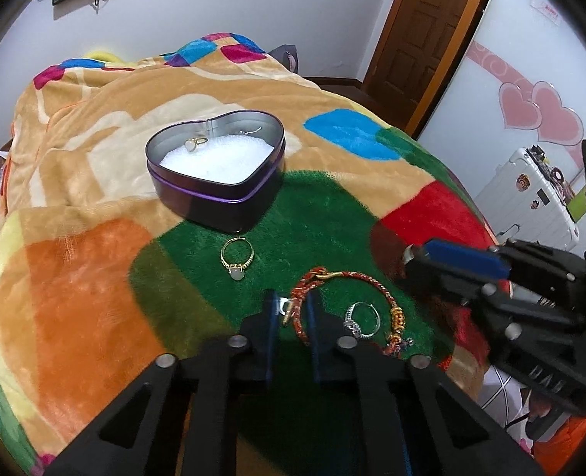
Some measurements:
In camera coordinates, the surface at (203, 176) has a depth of 12.5cm.
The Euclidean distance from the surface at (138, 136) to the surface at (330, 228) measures 20.4cm.
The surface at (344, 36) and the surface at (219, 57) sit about 147.9cm from each other.
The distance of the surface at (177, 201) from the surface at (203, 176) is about 2.4cm.
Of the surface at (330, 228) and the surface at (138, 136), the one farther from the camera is the surface at (138, 136).
